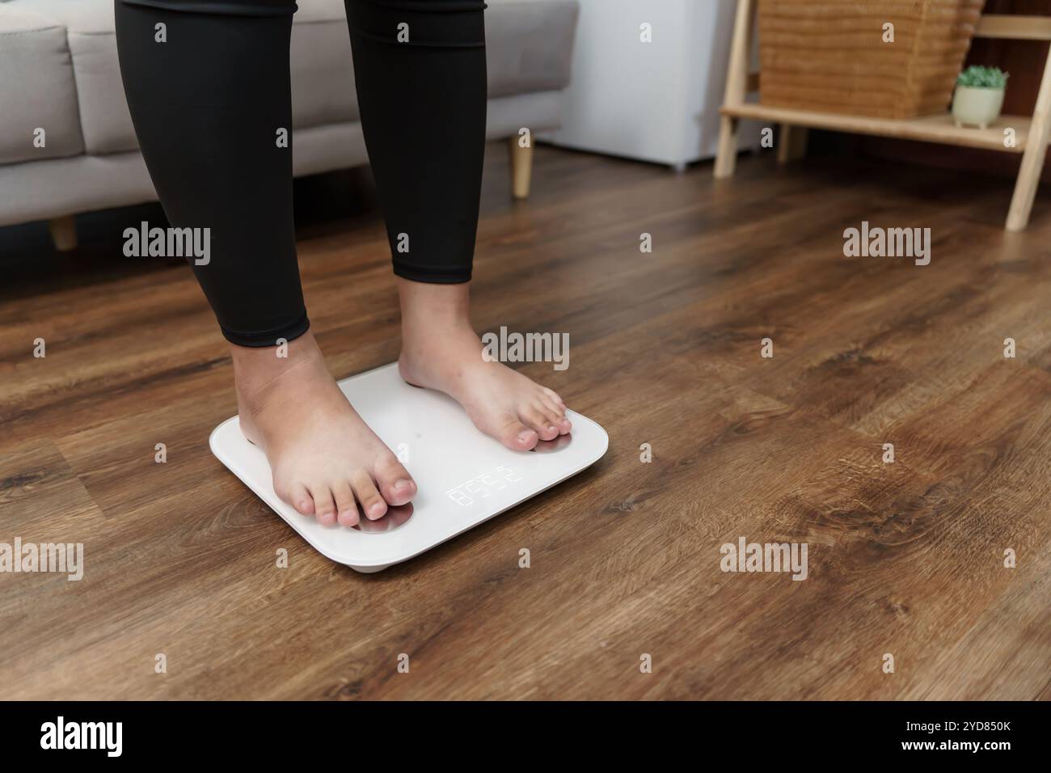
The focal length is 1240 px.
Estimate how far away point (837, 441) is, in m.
1.095
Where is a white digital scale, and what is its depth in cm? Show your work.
Location: (433, 464)
Edges: (244, 483), (600, 458)
Apparent span = √((600 − 244)² + (483 − 458)²) = 357 px
True span ≈ 29.0 cm
Distance = focal length × true span ÷ apparent span = 1240 × 29.0 ÷ 357 = 100.7 cm
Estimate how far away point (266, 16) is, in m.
0.858
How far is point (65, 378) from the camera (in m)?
1.209
